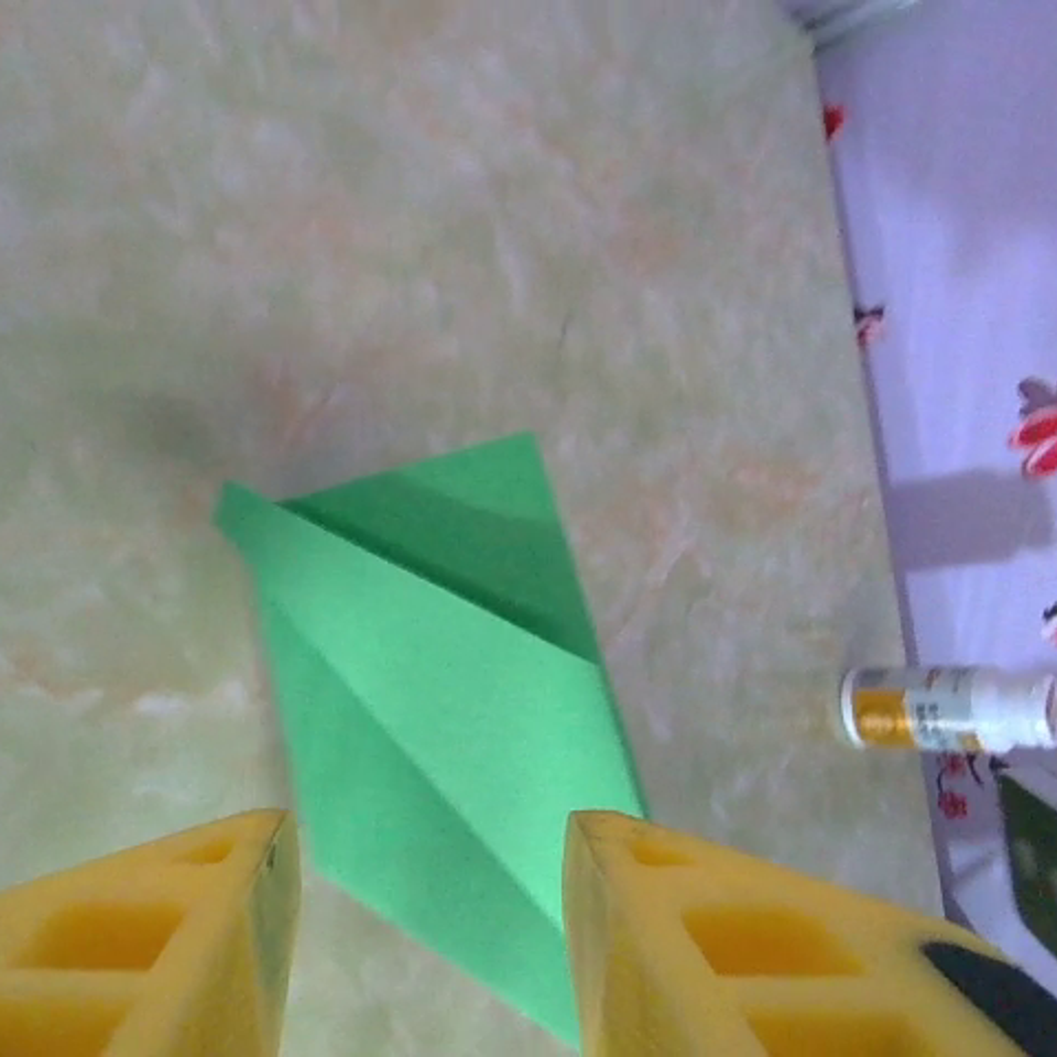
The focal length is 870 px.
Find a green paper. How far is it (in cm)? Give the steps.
Location: (443, 688)
Edge pixels: (377, 477), (530, 1015)
Span in pixels = √((530 - 377)² + (1015 - 477)²) = 559 px
Real span ≈ 14.6 cm
Distance from the camera = focal length · real span / span in pixels = 870 · 14.6 / 559 = 22.7 cm
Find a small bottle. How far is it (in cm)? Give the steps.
Location: (932, 710)
Edge pixels: (951, 668), (951, 749)
Span in pixels = 749 - 668 = 81 px
Real span ≈ 4.7 cm
Distance from the camera = focal length · real span / span in pixels = 870 · 4.7 / 81 = 50.5 cm
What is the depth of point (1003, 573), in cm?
63.3
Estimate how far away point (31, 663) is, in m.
0.221
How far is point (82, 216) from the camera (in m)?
0.248
